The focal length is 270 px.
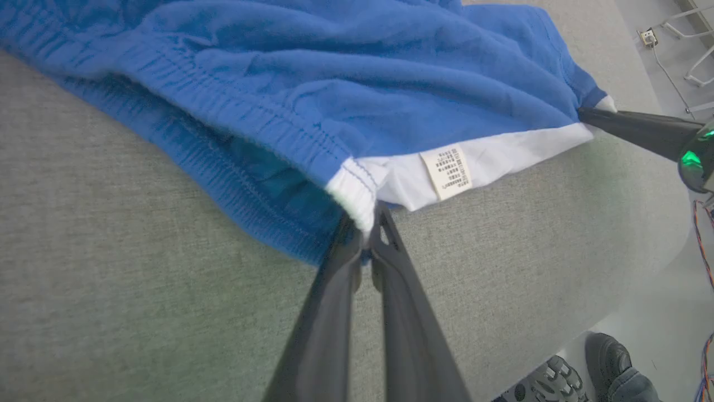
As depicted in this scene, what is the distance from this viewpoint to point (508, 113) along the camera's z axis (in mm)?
176

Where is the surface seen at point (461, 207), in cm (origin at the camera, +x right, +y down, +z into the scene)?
(6.4, 1.0, 16.4)

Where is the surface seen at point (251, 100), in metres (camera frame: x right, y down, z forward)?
(-0.038, -0.033, 0.099)

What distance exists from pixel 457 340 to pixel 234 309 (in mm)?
122

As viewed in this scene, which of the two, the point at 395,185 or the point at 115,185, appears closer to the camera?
the point at 115,185

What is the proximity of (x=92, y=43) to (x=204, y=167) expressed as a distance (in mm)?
58

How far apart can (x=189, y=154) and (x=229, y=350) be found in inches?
3.14

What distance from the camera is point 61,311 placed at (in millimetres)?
87

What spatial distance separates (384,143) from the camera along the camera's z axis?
0.141m

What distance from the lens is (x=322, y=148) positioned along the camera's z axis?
0.317 feet

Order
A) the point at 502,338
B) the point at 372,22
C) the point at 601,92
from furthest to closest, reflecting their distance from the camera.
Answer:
the point at 601,92
the point at 502,338
the point at 372,22

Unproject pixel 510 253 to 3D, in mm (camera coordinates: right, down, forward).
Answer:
(102, 42, 178)

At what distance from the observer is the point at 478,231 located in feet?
0.551

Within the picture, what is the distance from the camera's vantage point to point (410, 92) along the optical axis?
0.148 metres

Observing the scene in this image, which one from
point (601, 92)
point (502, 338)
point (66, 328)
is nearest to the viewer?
point (66, 328)

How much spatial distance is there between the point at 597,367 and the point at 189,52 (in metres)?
0.956

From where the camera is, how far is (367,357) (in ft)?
0.428

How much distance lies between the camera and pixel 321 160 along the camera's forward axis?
9.4cm

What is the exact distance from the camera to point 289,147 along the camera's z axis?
9.5 cm

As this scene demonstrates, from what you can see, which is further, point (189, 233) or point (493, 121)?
point (493, 121)

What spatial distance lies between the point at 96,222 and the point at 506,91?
8.45 inches

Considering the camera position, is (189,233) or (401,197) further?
(401,197)

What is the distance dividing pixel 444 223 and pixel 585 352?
0.802 m
